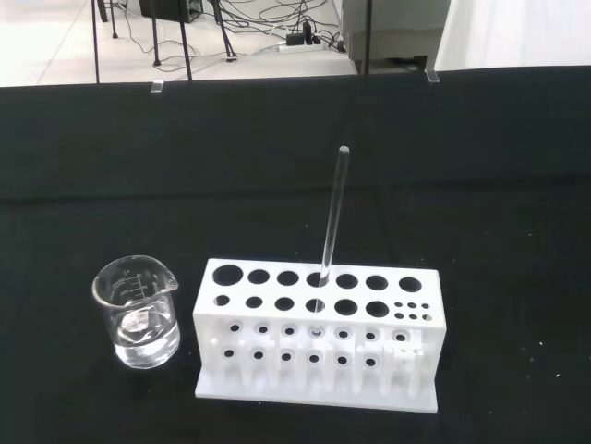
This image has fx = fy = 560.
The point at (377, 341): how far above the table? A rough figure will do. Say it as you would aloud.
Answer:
seven centimetres
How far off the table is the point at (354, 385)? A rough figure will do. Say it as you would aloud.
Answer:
two centimetres
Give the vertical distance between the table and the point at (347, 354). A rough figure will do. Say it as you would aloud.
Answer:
five centimetres
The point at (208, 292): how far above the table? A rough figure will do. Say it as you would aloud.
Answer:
nine centimetres
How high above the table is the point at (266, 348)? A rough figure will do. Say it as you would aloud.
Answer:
five centimetres
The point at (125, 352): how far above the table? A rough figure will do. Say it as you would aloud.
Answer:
three centimetres
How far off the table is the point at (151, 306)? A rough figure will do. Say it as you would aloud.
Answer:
eight centimetres
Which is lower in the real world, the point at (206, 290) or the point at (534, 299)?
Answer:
the point at (534, 299)
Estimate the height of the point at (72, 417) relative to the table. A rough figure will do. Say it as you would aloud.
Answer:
zero centimetres
